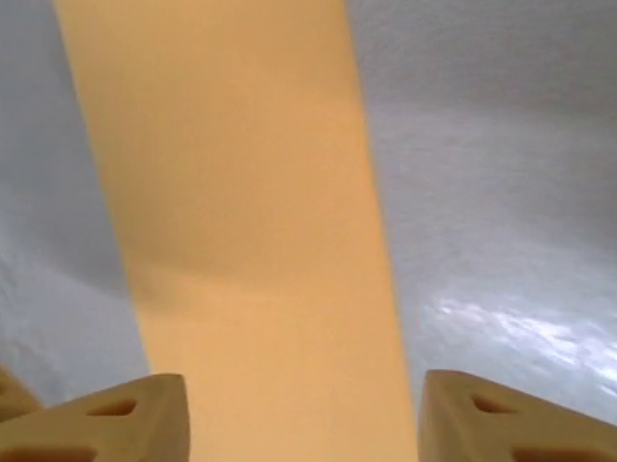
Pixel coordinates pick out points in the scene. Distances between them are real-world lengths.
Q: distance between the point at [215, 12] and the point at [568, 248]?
0.088 meters
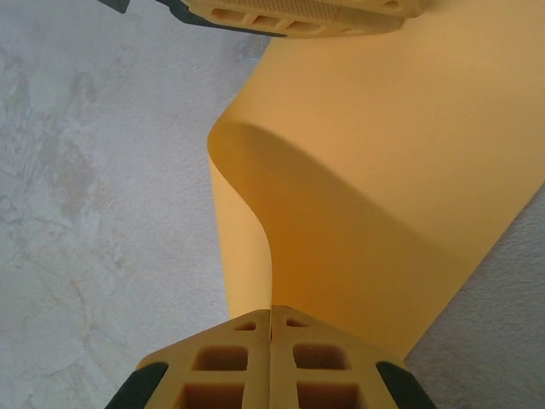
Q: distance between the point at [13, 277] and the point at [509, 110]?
0.304 meters
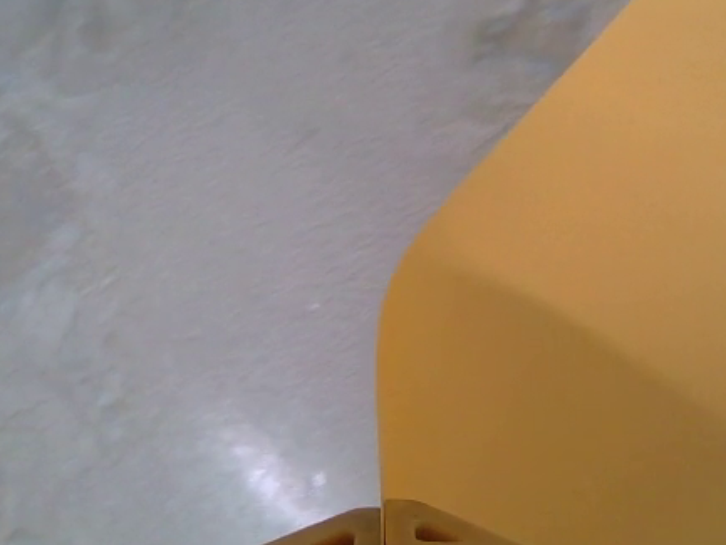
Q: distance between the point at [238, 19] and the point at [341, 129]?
0.042 meters
